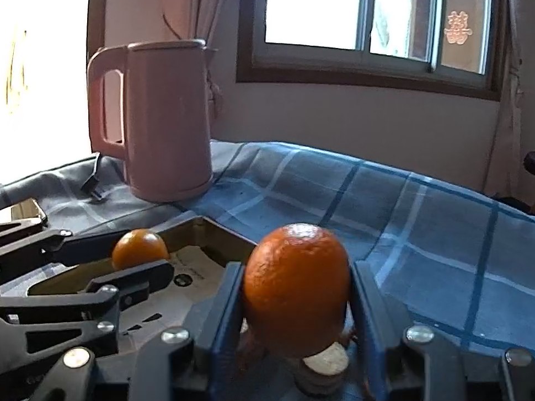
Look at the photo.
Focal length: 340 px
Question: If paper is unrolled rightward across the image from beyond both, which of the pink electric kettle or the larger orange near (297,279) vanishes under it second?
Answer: The larger orange

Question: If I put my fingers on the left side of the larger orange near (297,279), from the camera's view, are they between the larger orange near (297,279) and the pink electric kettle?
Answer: Yes

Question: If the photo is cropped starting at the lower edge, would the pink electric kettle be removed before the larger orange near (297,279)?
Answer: No

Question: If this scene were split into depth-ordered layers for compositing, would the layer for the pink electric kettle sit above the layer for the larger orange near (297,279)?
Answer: No

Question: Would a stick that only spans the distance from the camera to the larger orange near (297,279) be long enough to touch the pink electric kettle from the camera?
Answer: No

